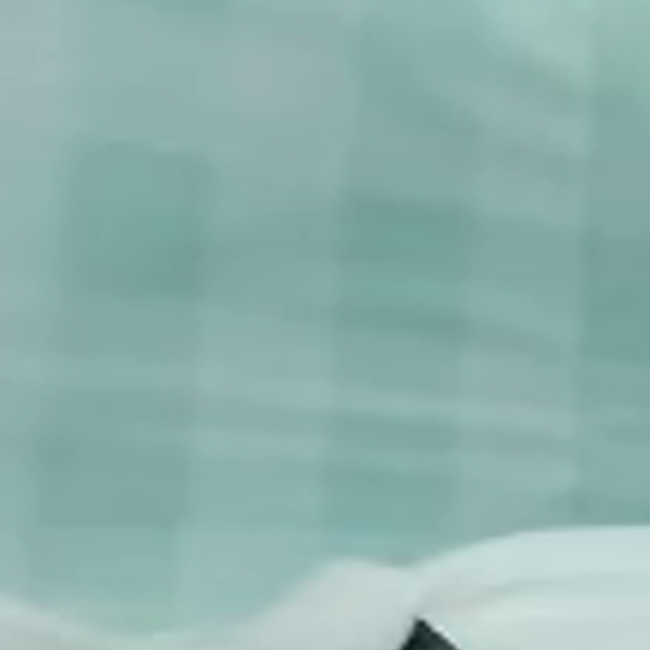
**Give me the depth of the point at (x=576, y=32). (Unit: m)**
0.431 m.

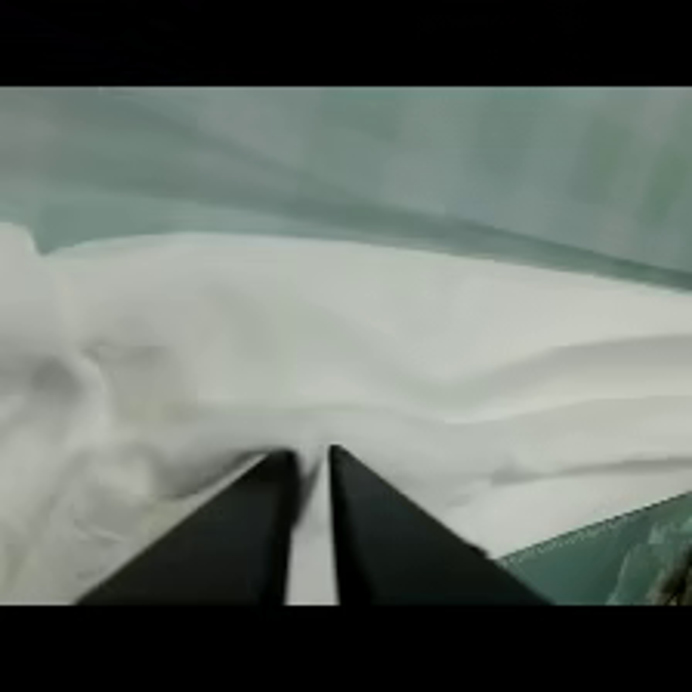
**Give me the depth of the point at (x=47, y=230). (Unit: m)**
0.189 m.

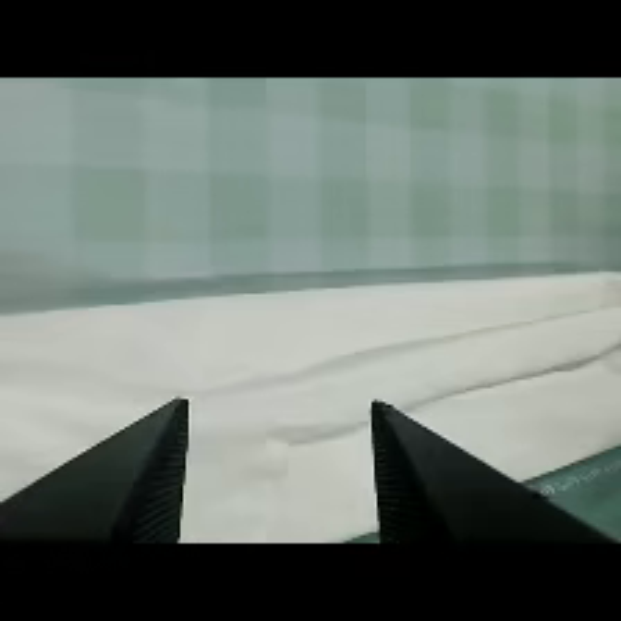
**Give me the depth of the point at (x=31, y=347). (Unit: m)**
0.322 m.

